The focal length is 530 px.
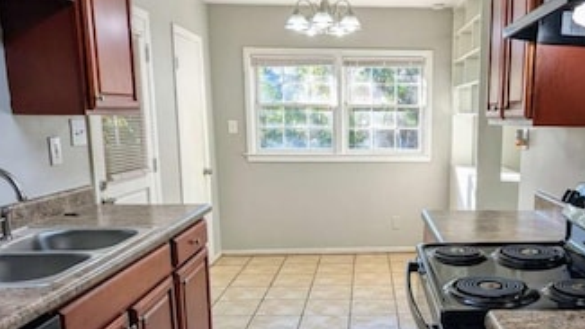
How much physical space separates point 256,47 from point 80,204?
2.71 metres

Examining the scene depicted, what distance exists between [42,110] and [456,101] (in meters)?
3.54

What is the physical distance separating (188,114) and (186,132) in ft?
0.54

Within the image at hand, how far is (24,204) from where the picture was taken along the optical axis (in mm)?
2471

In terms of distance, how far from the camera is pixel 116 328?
187 centimetres

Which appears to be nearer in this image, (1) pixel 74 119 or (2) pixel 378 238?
(1) pixel 74 119

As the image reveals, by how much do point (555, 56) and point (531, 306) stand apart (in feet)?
3.62

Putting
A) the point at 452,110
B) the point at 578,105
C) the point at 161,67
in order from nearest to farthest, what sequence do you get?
the point at 578,105
the point at 161,67
the point at 452,110

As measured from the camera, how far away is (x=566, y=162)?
229 cm

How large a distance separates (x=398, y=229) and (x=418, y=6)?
2.13 metres

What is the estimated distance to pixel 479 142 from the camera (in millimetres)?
3861

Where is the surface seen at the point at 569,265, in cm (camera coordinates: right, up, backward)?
(93, -33, -161)

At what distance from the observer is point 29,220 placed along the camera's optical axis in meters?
2.53

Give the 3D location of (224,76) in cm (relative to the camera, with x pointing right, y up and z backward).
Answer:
(-59, 80, -524)

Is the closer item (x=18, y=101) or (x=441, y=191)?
(x=18, y=101)

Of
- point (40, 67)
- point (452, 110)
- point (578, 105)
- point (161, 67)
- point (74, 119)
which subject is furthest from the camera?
point (452, 110)

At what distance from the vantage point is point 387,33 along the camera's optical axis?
5.04 m

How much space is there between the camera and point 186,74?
4643mm

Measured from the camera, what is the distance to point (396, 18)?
5.01 meters

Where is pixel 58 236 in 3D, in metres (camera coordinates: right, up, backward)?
(-0.92, -0.30, -2.38)

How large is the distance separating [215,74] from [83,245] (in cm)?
307

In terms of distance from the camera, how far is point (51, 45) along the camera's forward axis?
246 cm

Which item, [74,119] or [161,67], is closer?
[74,119]
